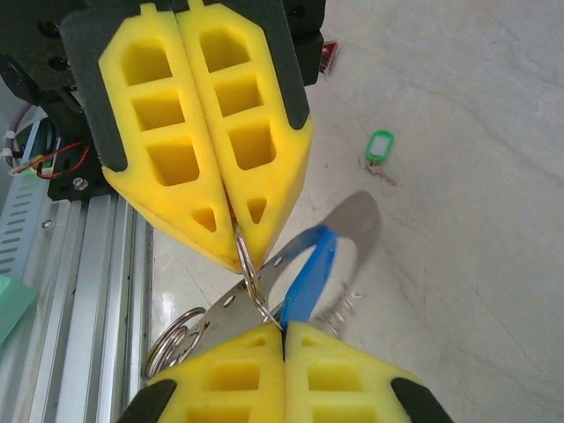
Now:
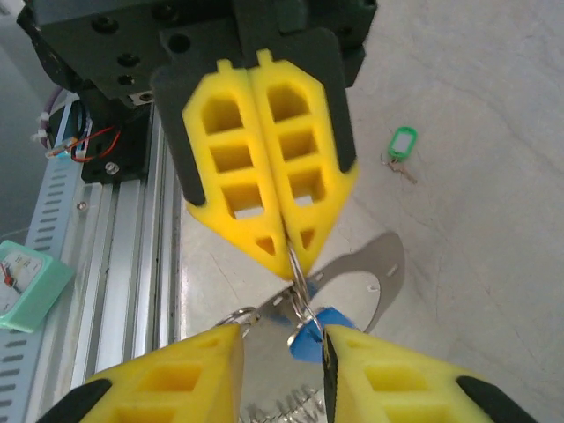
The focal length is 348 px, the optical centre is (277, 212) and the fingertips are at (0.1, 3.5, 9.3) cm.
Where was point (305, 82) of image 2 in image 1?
[242, 26]
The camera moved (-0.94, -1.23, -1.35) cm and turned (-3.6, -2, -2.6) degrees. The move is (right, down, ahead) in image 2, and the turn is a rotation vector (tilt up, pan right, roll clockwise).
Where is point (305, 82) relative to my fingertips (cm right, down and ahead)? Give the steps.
Same point in image 1: (242, 26)
Lens distortion: small
Corrected for the turn = (242, 26) rotated by (3.6, 2, 2.6) degrees = (262, -4)
Parallax in y = -4 - 82 = -86 px
Pixels from centre = -4 - 212 = -216 px
Depth = (focal length · move down - pixels from centre · move ahead) / parallax = (348 · (-1.23) - (-216) · (-1.35)) / (-86) = (-428.04 - 291.6) / (-86) = -719.64 / (-86) = 8.4 cm
Right of the camera = (x - centre x) · depth / focal length = (305 - 277) · 8.4 / 348 = 0.7 cm
Down from the camera = (y - centre y) · depth / focal length = (82 - 212) · 8.4 / 348 = -3.1 cm
From the fingertips = (right, down, depth) - fingertips = (0.7, -3.1, 8.4) - (0.1, 3.5, 9.3) = (0.6, -6.6, -0.9) cm
Is that point where the fingertips would close? no
